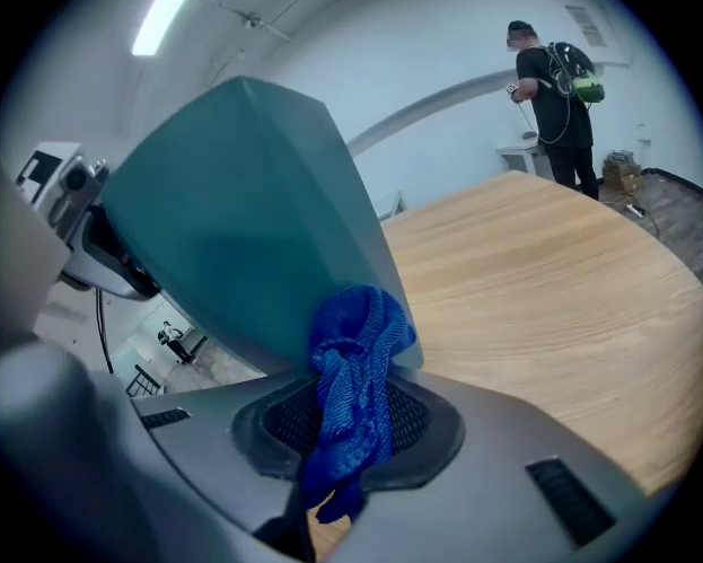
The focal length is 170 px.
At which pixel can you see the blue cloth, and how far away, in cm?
(357,377), 7.9 cm

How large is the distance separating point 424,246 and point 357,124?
6.347ft

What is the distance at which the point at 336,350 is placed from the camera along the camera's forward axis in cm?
9.0

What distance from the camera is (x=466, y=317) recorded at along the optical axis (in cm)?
20.7

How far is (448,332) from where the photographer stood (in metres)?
0.20

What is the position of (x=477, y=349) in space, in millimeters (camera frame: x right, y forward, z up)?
(156, 177, -84)

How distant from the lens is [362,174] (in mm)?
1887

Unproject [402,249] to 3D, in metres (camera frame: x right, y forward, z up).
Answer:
(0.148, 0.483, 0.092)

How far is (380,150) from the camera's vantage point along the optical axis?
166.1 cm

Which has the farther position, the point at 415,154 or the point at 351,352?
the point at 415,154

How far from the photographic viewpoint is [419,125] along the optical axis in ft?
4.50

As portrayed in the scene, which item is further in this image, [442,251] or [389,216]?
[389,216]

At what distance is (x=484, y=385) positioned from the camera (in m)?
0.15

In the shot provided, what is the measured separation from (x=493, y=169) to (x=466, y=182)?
1.135 ft

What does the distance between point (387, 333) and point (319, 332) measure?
41 mm

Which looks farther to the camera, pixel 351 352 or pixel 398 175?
pixel 398 175

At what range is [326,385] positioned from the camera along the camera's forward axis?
77 mm

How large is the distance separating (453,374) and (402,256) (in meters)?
0.33
